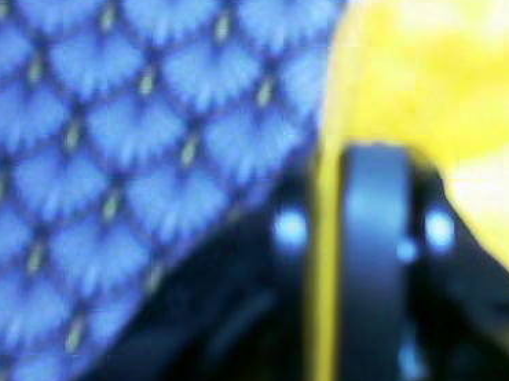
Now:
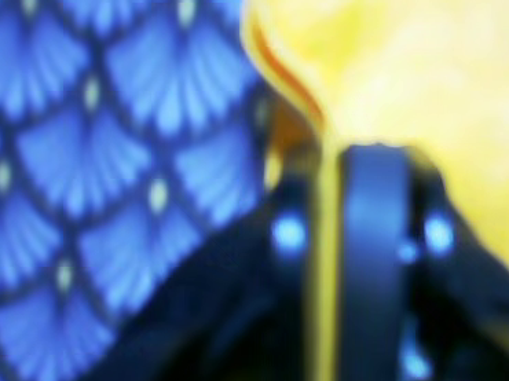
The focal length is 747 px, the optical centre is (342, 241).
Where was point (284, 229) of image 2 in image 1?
on the gripper
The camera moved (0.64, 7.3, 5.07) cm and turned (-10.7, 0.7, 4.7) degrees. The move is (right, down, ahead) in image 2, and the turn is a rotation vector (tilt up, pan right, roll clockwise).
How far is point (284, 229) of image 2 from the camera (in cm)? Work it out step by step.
Same point in image 1: it moves with the camera, so can't triangulate
Depth ≈ 9.5 cm
